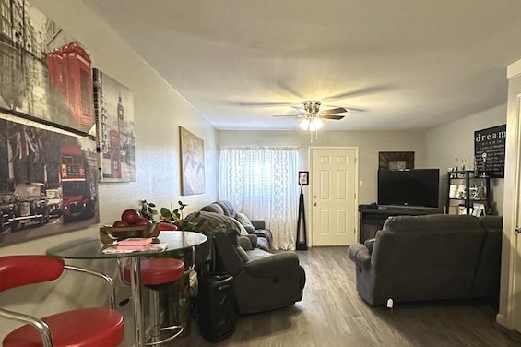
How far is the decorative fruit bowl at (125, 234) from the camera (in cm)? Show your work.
Opposite edges: (99, 236), (159, 230)
True size: about 29.1 cm
Size in pixels = sqrt((159 - 99)^2 + (236 - 230)^2) = 60 px
Focal length: about 300 px
Distance = focal length * true size / size in pixels = 300 * 29.1 / 60 = 145.5 cm
